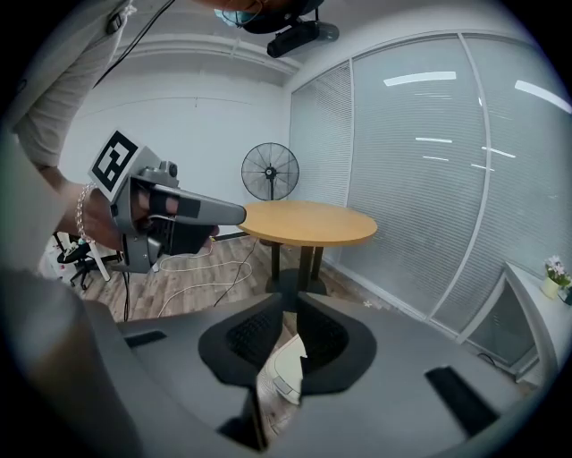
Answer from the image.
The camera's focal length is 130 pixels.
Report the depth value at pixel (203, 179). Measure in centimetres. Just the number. 159
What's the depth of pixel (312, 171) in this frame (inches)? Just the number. 63
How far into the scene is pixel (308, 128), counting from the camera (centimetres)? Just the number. 149
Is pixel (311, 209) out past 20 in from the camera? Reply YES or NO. YES
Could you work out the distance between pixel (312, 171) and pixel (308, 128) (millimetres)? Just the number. 574
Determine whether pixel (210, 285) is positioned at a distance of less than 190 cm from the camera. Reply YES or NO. YES
